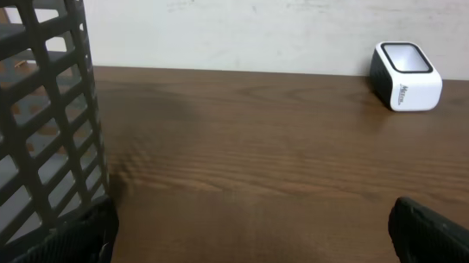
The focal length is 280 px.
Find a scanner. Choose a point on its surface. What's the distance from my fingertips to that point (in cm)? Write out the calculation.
Where the fingertips would meet: pixel (248, 212), depth ≈ 9.5 cm
Scanner: pixel (405, 77), depth ≈ 45.7 cm
Ahead = object depth - fingertip depth = 45.7 - 9.5 = 36.2 cm
Right of the fingertips ≈ 25.3 cm
Down from the fingertips ≈ -9.3 cm
Straight-line distance = sqrt(ahead^2 + right^2 + down^2) = sqrt(36.2^2 + 25.3^2 + (-9.3)^2) = 45.1 cm
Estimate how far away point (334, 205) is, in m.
0.306
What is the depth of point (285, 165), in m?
0.359
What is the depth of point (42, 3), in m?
0.157
